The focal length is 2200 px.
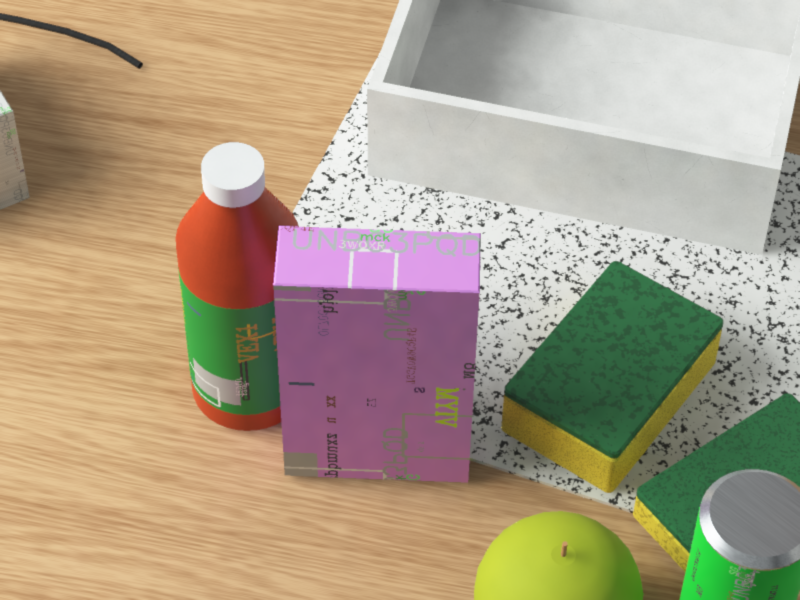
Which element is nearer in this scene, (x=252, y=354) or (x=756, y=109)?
(x=252, y=354)

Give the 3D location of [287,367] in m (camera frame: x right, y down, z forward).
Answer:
(-0.055, 0.033, 1.075)

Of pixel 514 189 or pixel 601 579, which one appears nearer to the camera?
pixel 601 579

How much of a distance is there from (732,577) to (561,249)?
31.1cm

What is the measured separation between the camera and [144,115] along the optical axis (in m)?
1.312

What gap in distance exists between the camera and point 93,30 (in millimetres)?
1355

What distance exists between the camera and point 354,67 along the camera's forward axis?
1338 mm

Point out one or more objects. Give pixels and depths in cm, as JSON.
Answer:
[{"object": "box", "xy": [376, 351], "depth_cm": 106.2}]

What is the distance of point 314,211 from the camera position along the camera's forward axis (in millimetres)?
1264

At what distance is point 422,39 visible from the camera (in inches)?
52.40

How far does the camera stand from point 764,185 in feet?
3.944

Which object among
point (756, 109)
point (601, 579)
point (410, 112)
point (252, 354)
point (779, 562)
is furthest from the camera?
point (756, 109)

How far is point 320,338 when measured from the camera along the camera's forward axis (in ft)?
3.464

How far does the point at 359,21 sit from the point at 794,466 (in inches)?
16.37

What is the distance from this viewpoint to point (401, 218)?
4.138 ft

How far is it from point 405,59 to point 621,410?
0.274 metres

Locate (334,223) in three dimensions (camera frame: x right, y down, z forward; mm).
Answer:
(-38, -44, 1259)

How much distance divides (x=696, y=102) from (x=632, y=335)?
0.212 metres
